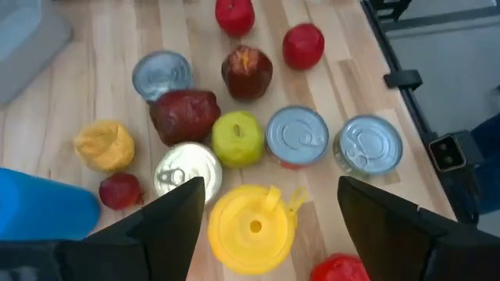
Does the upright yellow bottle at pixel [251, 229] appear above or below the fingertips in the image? Below.
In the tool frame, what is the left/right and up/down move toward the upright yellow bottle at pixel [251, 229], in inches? 0.4 in left / 2.0 in down.
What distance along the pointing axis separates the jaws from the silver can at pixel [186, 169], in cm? 19.2 cm.
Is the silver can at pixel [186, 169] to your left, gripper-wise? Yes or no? Yes.
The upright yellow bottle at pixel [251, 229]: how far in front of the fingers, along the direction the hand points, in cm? 3.7 cm.
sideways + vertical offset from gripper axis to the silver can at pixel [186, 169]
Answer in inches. 3.7 in left / 3.4 in down.
